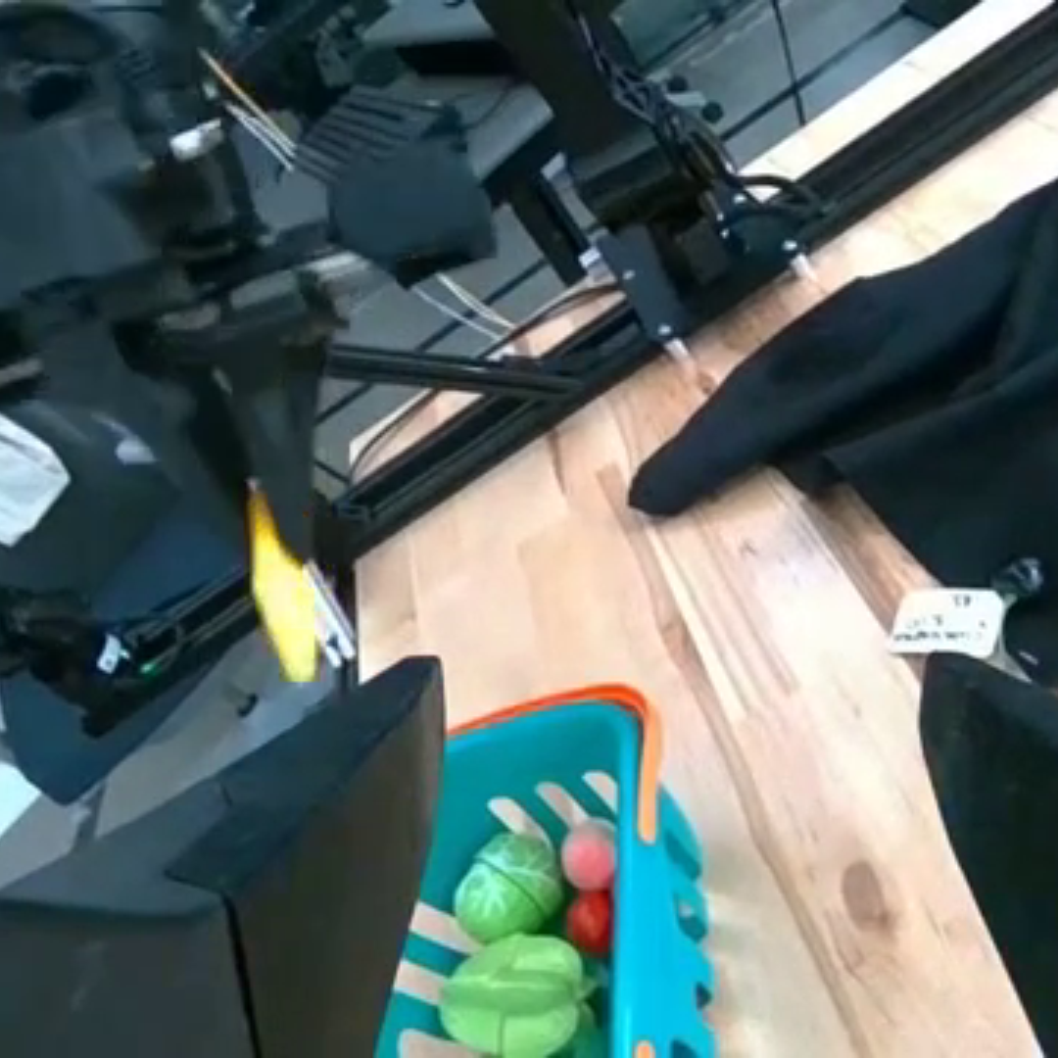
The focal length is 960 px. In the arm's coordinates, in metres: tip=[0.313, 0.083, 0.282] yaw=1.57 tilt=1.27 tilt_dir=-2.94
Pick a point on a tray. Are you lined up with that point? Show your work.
Tray: at (659, 918)
Spot straight below the gripper: below the picture
Error right in the picture ≈ -0.117 m
Error up in the picture ≈ 0.091 m
Picture right, in the arm's axes = (cos(yaw), sin(yaw)) = (cos(1.57), sin(1.57)) = (0.001, 1.000)
Picture up, in the arm's axes = (-sin(yaw), cos(yaw)) = (-1.000, 0.001)
Move = error right × picture right + error up × picture up = -0.117 × (0.001, 1.000) + 0.091 × (-1.000, 0.001) = (-0.091, -0.117) m
Target = tip + move = (0.313, 0.083) + (-0.091, -0.117) = (0.222, -0.034) m
Length of the move = √((-0.091)² + (-0.117)²) = 0.148 m
Lined up (within 0.02 m)? 0.148 ≥ 0.02, so no
